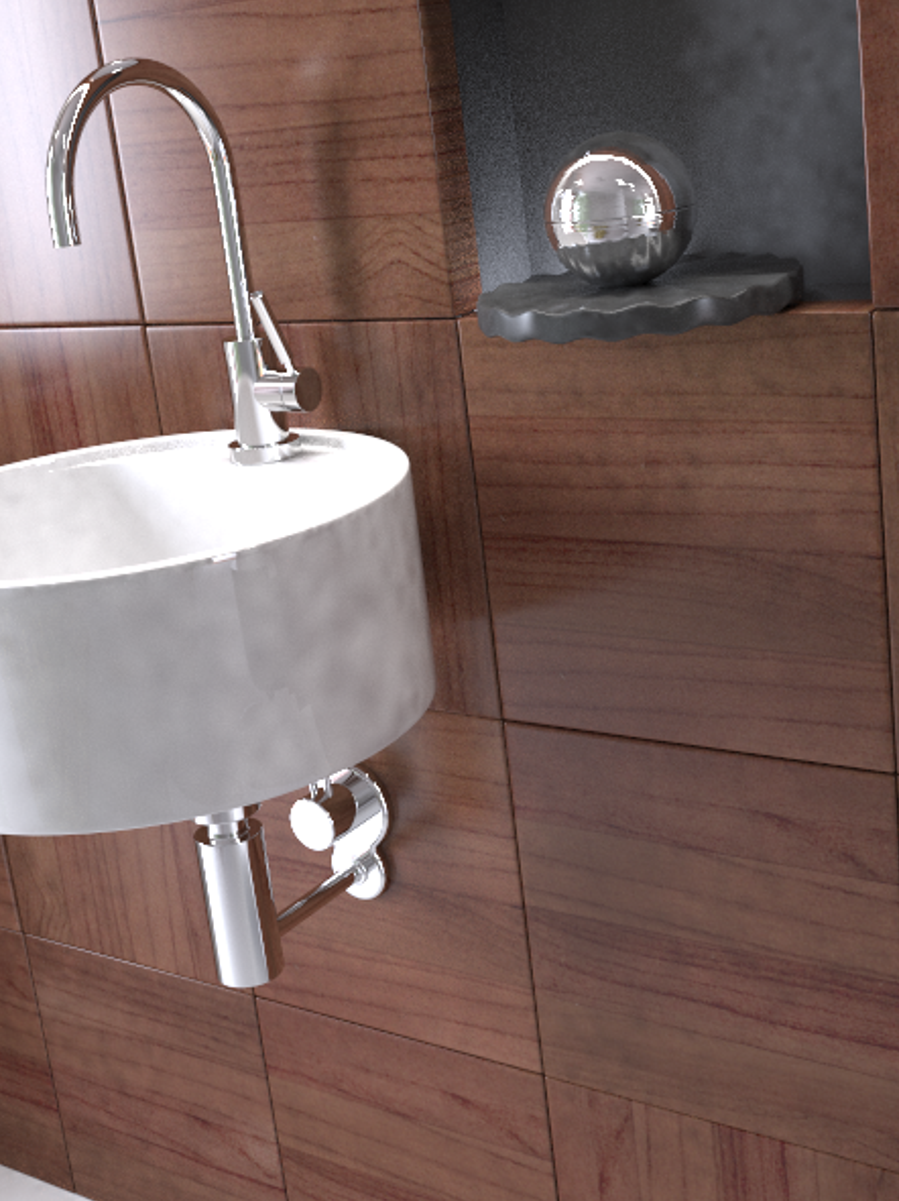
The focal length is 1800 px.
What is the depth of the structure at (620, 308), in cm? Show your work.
Opposite edges: (479, 321), (802, 279)
Physical span ≈ 22.3 cm
Span in the image = √((802 - 479)² + (321 - 279)²) = 326 px
Depth = focal length × physical span / span in the image = 1800 × 22.3 / 326 = 123.1 cm
